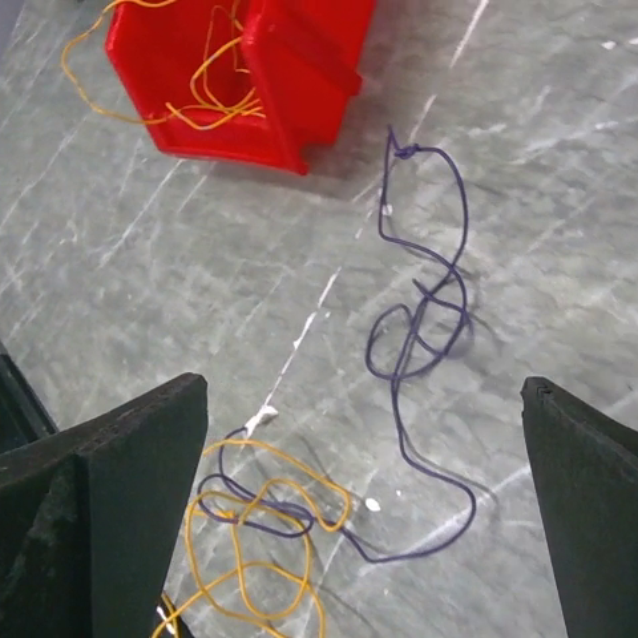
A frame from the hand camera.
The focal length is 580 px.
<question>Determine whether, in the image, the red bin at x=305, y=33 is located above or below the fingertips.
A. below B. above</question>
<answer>B</answer>
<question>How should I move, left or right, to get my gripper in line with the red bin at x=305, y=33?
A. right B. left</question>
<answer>B</answer>
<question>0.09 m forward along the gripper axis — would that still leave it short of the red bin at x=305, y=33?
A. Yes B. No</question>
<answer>A</answer>
